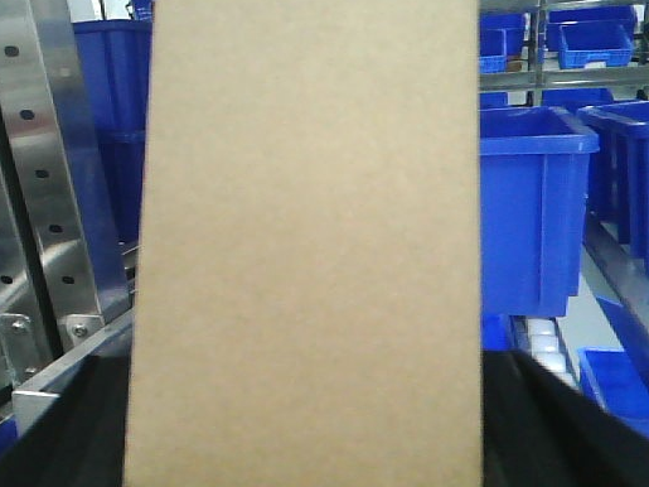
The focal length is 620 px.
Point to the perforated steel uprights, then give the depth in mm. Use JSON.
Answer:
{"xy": [20, 157], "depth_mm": 511}

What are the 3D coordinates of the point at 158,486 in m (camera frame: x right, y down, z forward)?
(-0.023, 0.033, 0.085)

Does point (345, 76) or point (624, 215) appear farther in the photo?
point (624, 215)

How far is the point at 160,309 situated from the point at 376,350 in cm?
3.0

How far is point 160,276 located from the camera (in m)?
0.087

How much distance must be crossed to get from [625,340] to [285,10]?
1.981ft

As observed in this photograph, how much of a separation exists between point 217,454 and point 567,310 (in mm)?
587

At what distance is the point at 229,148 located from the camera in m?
0.087

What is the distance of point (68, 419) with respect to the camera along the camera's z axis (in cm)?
8.9

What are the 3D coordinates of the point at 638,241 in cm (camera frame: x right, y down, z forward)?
(34.4, -0.3, 71.0)

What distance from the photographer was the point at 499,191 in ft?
1.866

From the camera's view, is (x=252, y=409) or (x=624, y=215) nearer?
(x=252, y=409)

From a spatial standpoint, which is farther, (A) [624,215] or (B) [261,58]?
(A) [624,215]

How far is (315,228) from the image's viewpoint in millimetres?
86

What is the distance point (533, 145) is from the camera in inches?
21.50

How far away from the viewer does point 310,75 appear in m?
0.087

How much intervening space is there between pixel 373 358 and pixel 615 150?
0.746 m

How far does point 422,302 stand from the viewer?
0.086m
